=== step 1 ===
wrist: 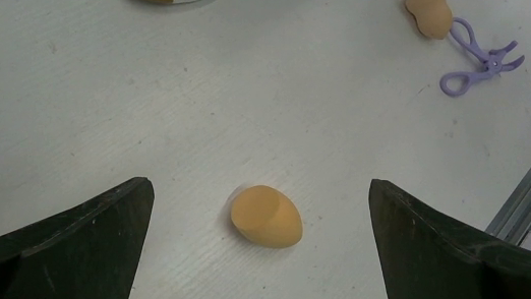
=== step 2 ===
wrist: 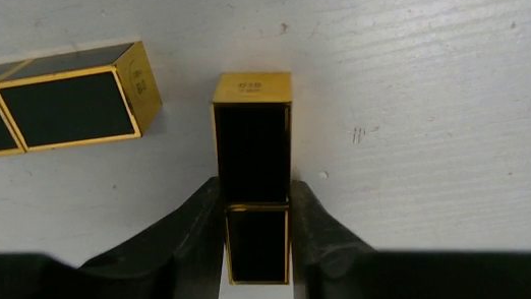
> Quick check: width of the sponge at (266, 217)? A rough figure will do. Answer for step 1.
5 cm
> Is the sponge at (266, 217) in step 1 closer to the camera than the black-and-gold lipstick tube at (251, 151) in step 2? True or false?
false
